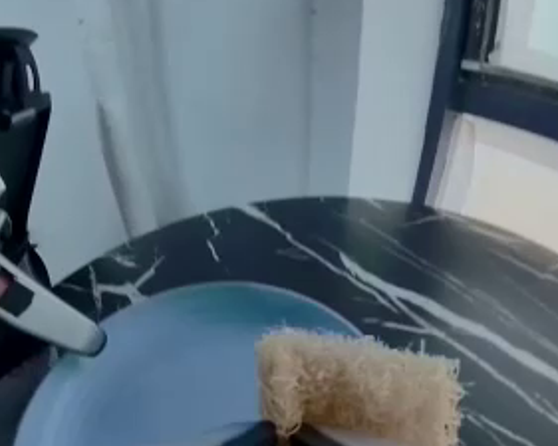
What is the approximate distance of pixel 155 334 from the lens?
23.1 cm

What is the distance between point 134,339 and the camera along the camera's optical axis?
0.731ft

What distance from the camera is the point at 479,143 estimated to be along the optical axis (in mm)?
596

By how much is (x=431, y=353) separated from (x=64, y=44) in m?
1.08

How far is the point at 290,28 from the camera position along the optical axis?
0.49 meters

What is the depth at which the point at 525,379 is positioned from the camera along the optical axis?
18.3 cm

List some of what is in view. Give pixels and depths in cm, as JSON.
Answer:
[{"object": "sponge", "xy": [356, 389], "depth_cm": 9.2}, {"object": "plate", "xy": [157, 361], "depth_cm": 21.7}]

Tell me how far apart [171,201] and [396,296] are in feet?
3.35

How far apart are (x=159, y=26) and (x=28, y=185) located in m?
0.60

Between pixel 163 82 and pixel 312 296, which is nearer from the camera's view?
pixel 312 296

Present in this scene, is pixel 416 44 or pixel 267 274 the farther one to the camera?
pixel 416 44

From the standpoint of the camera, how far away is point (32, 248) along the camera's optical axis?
71.8 cm

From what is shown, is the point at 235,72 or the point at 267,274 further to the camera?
the point at 235,72

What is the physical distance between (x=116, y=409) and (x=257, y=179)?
597 mm

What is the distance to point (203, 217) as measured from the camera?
446mm

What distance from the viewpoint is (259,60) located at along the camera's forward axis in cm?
57.9

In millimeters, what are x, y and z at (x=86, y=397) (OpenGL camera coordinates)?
(-148, -127, -180)

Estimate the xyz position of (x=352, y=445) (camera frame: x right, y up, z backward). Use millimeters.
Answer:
(22, -65, -72)
